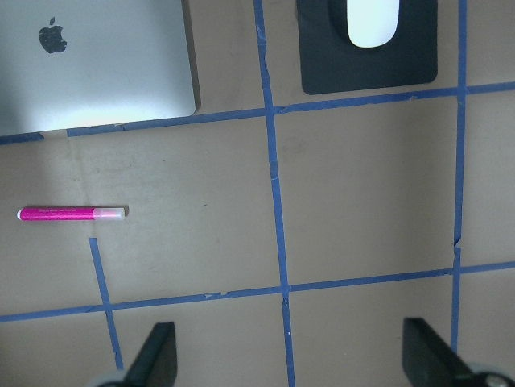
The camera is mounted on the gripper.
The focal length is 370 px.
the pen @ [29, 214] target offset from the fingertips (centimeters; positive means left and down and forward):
(30.5, -0.3, 31.4)
